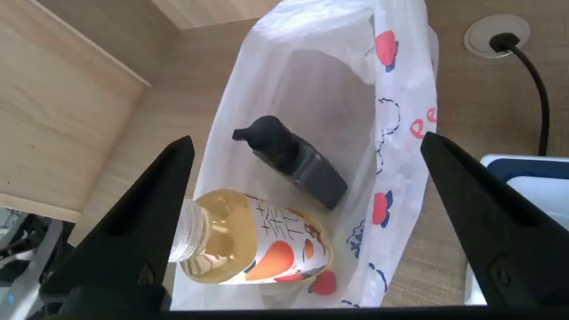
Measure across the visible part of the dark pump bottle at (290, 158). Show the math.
Physical size: about 3.1 cm
Edge pixels: (281, 172), (305, 140)
Size in pixels = sqrt((305 - 281)^2 + (172 - 140)^2) = 40 px
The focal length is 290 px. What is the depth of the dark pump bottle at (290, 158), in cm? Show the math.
Depth = focal length * physical size / size in pixels = 290 * 3.1 / 40 = 22.5 cm
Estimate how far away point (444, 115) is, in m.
0.303
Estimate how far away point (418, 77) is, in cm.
21.6
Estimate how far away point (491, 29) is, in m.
0.321
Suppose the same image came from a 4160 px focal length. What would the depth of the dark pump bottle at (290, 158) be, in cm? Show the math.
Depth = focal length * physical size / size in pixels = 4160 * 3.1 / 40 = 322.4 cm
